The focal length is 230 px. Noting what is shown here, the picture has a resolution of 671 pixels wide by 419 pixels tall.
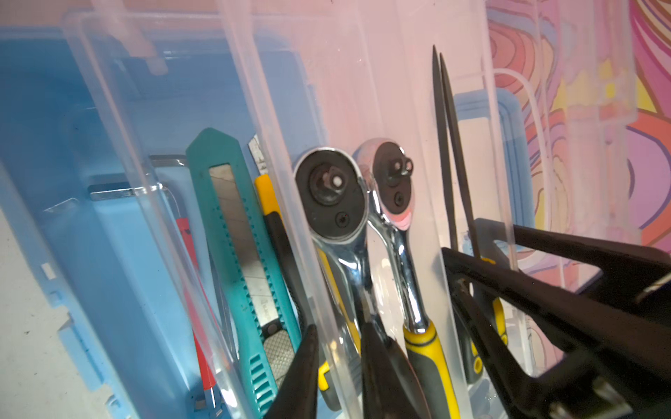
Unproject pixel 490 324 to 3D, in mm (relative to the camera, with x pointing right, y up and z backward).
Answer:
(75, -54, -115)

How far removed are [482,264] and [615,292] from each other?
68 millimetres

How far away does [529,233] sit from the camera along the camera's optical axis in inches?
5.37

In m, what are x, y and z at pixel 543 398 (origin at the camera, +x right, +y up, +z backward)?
(0.083, -0.073, -0.094)

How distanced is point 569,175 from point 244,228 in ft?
1.78

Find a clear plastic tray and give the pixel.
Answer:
[399, 90]

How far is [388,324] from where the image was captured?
0.348 ft

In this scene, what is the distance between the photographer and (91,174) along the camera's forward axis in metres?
0.15

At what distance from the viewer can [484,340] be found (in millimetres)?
112

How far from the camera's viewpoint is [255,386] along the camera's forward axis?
11.7cm

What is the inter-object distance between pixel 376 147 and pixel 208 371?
0.21 metres

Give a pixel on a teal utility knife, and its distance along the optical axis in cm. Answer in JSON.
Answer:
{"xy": [232, 232], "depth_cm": 11.1}

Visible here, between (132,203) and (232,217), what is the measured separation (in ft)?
0.37

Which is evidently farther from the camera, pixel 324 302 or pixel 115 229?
pixel 115 229

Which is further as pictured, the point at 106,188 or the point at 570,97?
the point at 570,97

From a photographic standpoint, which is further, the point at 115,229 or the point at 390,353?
the point at 115,229

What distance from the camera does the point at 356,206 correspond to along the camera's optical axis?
84 millimetres

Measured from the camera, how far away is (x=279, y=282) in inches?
4.71

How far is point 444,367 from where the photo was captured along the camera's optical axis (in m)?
0.12
